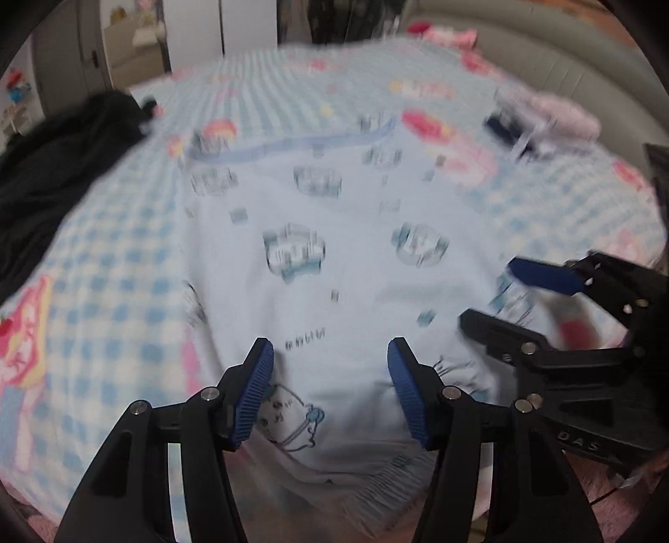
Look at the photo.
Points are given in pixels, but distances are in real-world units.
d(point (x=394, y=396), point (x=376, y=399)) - 0.4 inches
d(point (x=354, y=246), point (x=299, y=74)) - 24.4 inches
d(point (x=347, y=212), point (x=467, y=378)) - 5.5 inches
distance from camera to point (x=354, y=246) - 6.7 inches
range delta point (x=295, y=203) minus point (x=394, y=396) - 3.0 inches
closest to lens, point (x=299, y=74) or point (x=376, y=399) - point (x=376, y=399)
